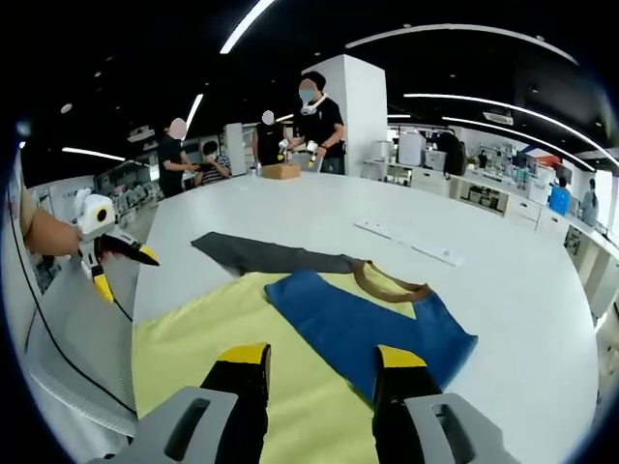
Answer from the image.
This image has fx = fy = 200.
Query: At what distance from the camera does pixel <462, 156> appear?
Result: 168.2 centimeters
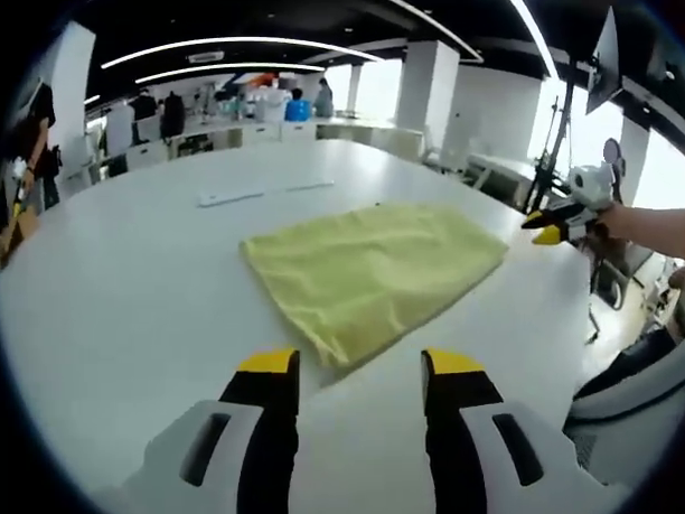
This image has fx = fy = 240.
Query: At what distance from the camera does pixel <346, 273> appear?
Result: 25.6 centimeters
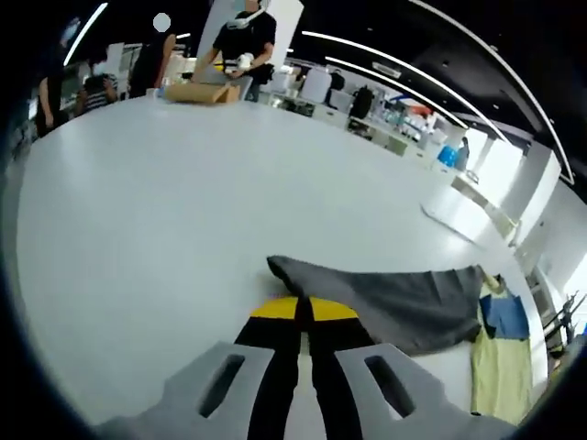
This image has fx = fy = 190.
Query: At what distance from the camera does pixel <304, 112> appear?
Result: 243.9 centimeters
